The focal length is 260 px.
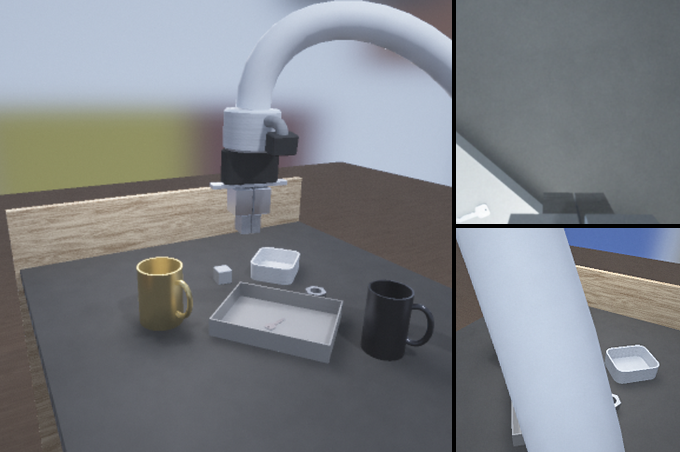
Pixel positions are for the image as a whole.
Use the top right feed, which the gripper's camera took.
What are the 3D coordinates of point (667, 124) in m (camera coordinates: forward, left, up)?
(0.371, -0.138, -0.018)

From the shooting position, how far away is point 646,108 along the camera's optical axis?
367mm

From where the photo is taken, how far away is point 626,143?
0.369 m

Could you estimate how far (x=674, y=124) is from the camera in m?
0.372

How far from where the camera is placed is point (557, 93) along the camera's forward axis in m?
0.354

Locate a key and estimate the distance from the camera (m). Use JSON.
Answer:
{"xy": [478, 212], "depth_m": 0.354}

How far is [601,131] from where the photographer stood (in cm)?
36.4

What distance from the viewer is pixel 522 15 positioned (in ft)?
1.116

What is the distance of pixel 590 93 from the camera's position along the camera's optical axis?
35.8 centimetres

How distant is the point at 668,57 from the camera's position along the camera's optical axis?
36.2cm

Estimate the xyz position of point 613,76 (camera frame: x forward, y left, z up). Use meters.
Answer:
(0.358, -0.061, 0.047)
